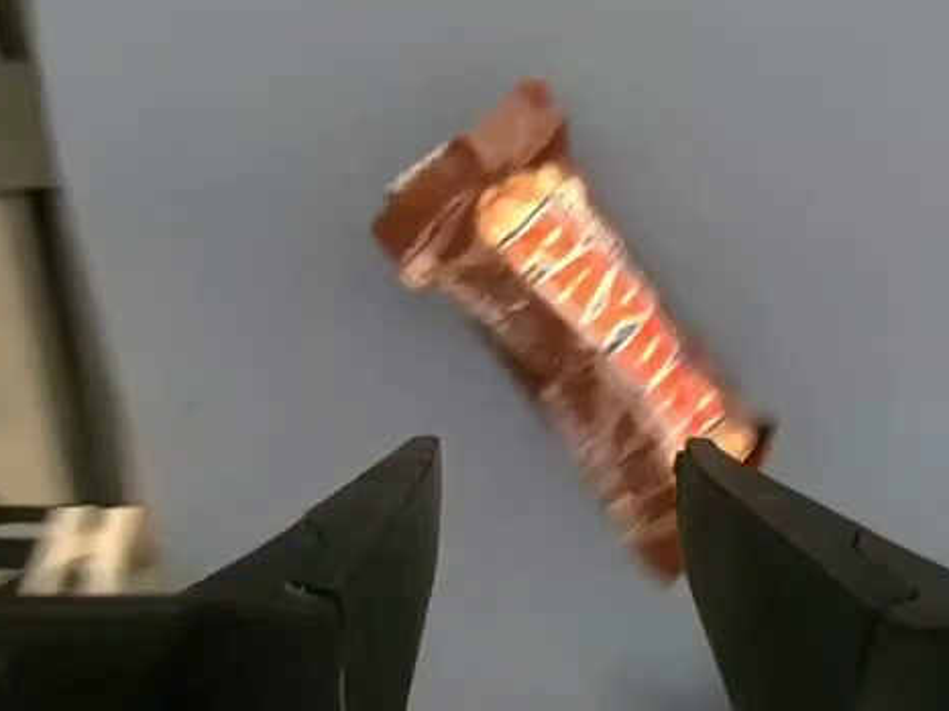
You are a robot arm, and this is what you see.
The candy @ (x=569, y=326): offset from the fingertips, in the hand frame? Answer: Right by 0.2 centimetres; up by 1.6 centimetres; forward by 1.9 centimetres
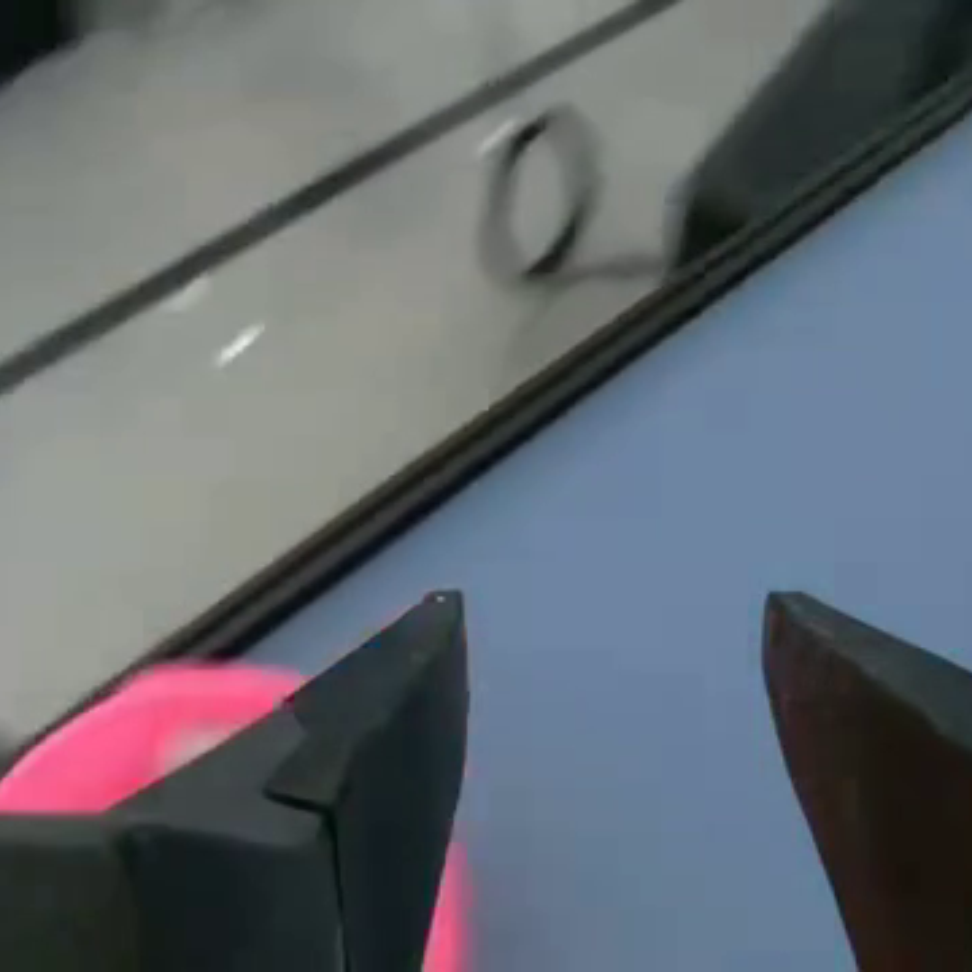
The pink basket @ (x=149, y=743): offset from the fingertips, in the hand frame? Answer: Left by 13.5 centimetres; down by 11.5 centimetres; forward by 13.8 centimetres
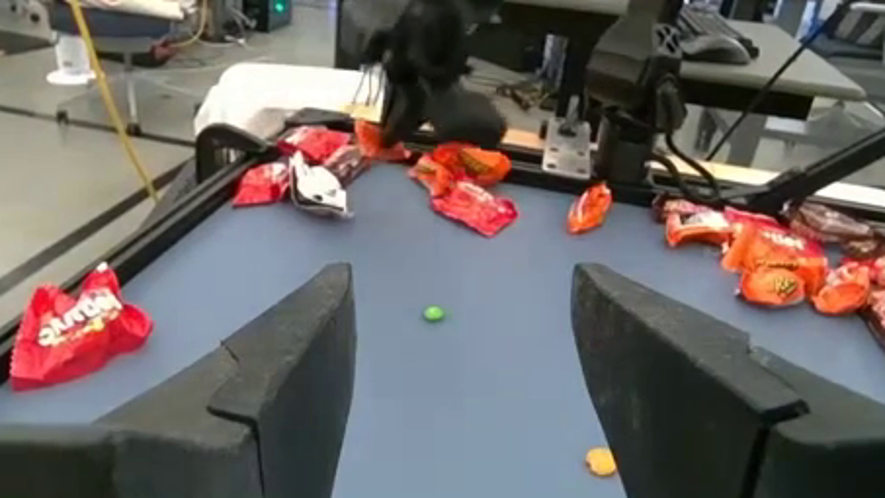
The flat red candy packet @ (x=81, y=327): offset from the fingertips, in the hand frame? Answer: Left by 20.5 centimetres; down by 14.7 centimetres; forward by 22.7 centimetres
